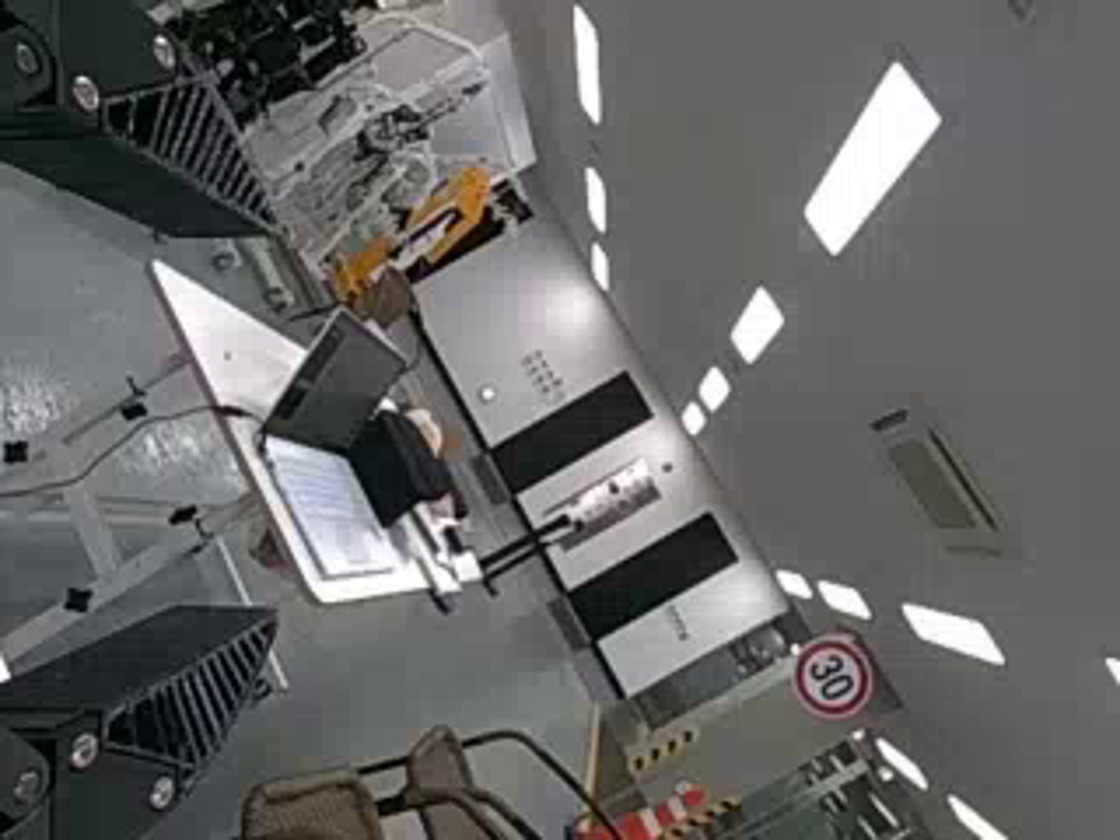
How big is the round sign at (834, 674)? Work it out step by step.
Actual size ~ 47.2 cm
Endpoints: (834, 638), (834, 719)
Apparent size = 719 - 638 = 81 px
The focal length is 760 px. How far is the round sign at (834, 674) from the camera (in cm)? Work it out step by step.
Distance from the camera = focal length * actual size / apparent size = 760 * 47.2 / 81 = 442.9 cm
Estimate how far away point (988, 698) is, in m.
5.060
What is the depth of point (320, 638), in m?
2.798
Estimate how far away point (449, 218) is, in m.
6.459
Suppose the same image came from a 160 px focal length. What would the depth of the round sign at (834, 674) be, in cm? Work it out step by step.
Distance from the camera = focal length * actual size / apparent size = 160 * 47.2 / 81 = 93.2 cm
